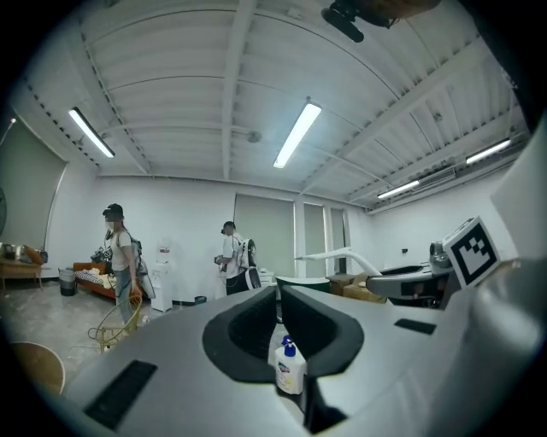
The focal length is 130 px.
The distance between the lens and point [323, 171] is 243.4 cm.
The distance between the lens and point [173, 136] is 153.9 cm.
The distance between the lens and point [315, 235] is 340.4 cm.
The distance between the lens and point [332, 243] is 339.6 cm.
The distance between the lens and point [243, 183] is 274.4 cm.
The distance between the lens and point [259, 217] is 304.2 cm.
